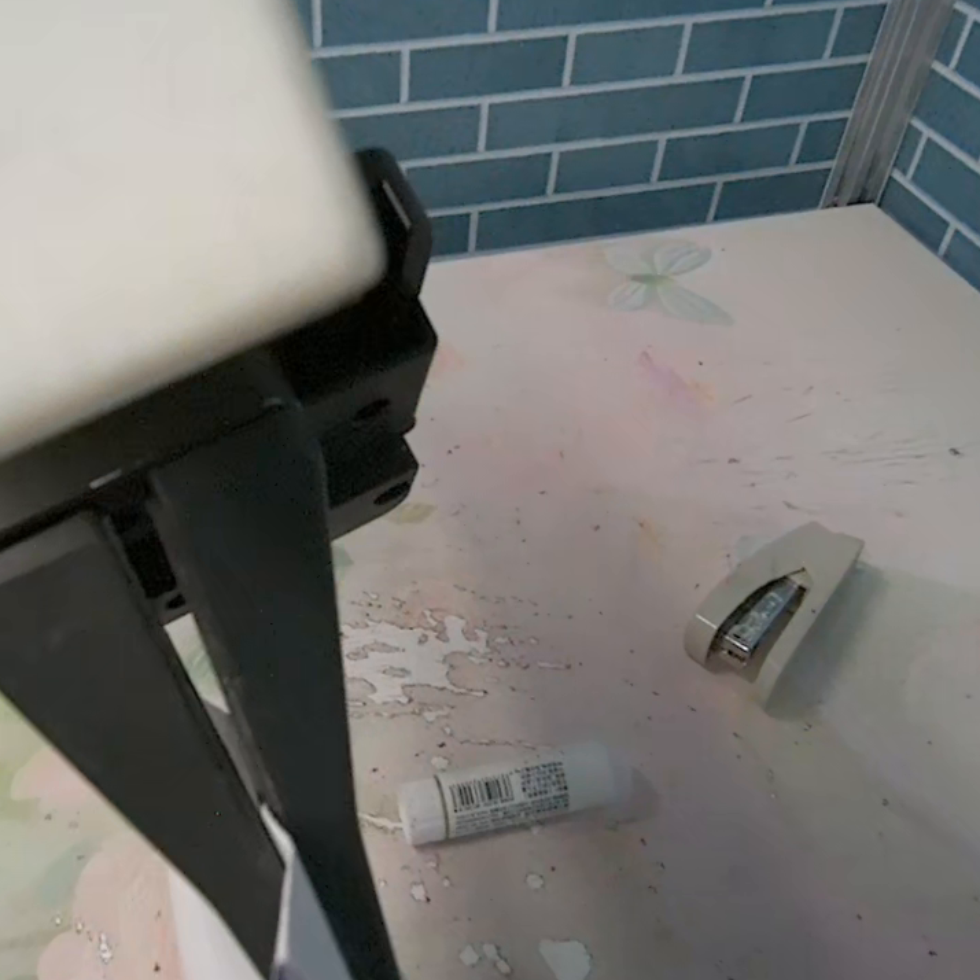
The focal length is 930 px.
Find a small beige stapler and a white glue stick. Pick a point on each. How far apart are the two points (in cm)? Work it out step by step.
Small beige stapler: at (774, 610), depth: about 45.2 cm
White glue stick: at (523, 791), depth: about 38.8 cm
Offset in the image plane: about 14.8 cm
Depth offset = 45.2 - 38.8 = 6.4 cm
Distance = sqrt(offset in the image plane^2 + depth offset^2) = sqrt(14.8^2 + 6.4^2) = 16.1 cm
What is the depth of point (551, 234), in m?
0.788
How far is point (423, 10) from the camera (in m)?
0.646
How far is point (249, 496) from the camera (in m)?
0.108
